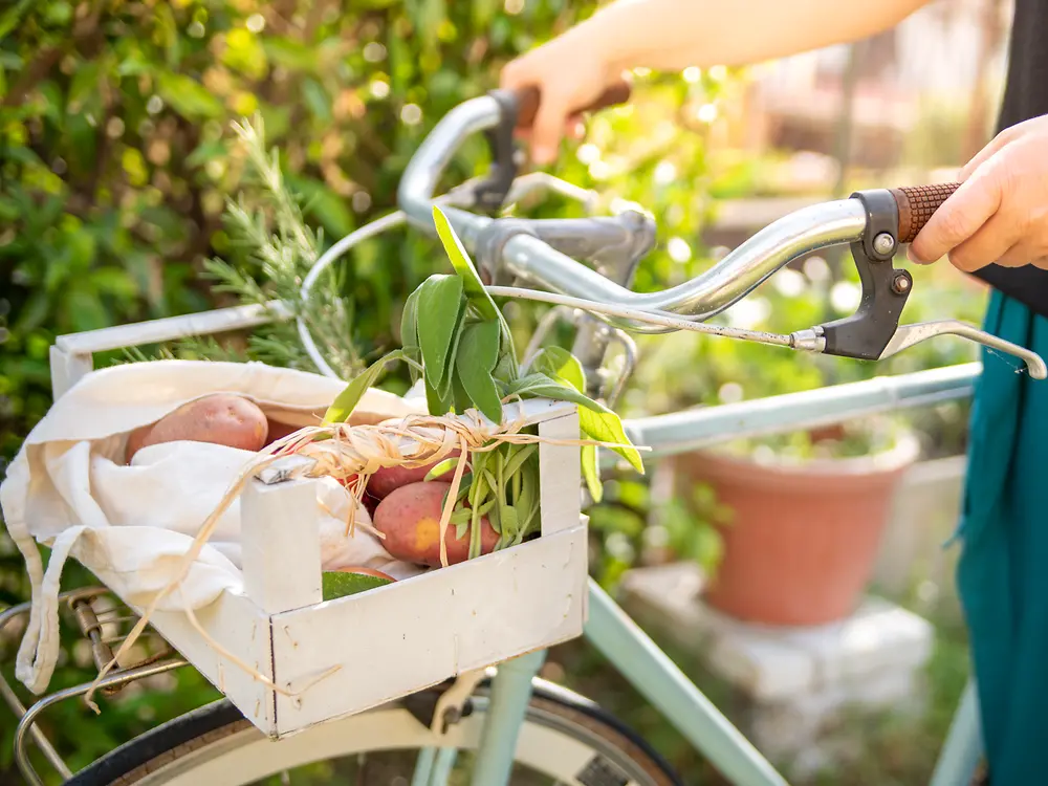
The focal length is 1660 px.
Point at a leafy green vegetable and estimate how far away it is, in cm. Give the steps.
Position in the image: (480, 385)
Opposite edges: (433, 212), (537, 526)
Apparent size = √((537 − 433)² + (526 − 212)²) = 331 px
True size ≈ 21.1 cm
Depth = focal length × true size ÷ apparent size = 1660 × 21.1 ÷ 331 = 105.8 cm
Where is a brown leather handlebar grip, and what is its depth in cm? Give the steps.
Position in the image: (533, 97)
Opposite edges: (517, 108), (629, 94)
Apparent size = √((629 − 517)² + (108 − 94)²) = 113 px
True size ≈ 9.9 cm
Depth = focal length × true size ÷ apparent size = 1660 × 9.9 ÷ 113 = 145.4 cm
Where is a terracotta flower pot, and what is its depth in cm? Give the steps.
Position in the image: (799, 531)
Opposite edges: (706, 590), (918, 452)
Apparent size = √((918 − 706)² + (590 − 452)²) = 253 px
True size ≈ 35.7 cm
Depth = focal length × true size ÷ apparent size = 1660 × 35.7 ÷ 253 = 234.2 cm
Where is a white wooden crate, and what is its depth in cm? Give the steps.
Position in the image: (393, 613)
Opposite edges: (189, 660), (585, 547)
Apparent size = √((585 − 189)² + (660 − 547)²) = 412 px
True size ≈ 25.7 cm
Depth = focal length × true size ÷ apparent size = 1660 × 25.7 ÷ 412 = 103.5 cm
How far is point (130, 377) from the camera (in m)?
1.139
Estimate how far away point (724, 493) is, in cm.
237.2
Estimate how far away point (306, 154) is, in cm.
190.2
